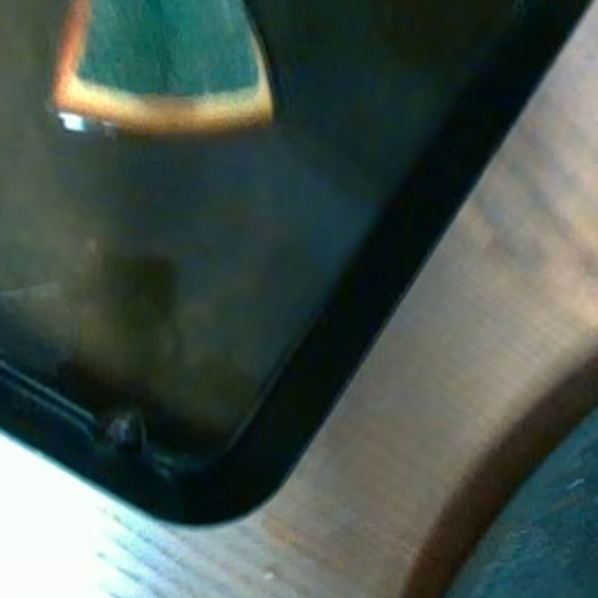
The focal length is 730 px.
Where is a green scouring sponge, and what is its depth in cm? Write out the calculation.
Position in the image: (158, 61)
Opposite edges: (59, 58), (264, 58)
Apparent size = 264 − 59 = 205 px
Actual size ≈ 5.0 cm
Distance from the camera = focal length × actual size / apparent size = 730 × 5.0 / 205 = 17.8 cm
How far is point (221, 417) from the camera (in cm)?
21.8
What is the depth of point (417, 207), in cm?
21.7
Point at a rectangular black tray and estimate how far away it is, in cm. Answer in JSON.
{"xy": [198, 488], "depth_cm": 20.5}
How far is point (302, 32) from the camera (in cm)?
21.0
